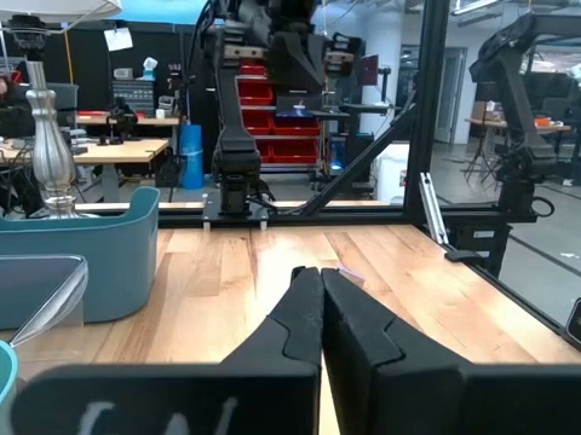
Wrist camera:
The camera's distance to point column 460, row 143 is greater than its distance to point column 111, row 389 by 4.98 meters.
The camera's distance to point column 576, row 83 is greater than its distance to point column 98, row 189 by 1.85 meters.
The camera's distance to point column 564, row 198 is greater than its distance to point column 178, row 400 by 4.33 meters.
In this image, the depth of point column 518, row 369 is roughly 0.04 meters.
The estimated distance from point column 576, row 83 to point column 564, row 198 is 1.46 meters.
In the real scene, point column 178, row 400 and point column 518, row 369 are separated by 0.03 meters, point to point.
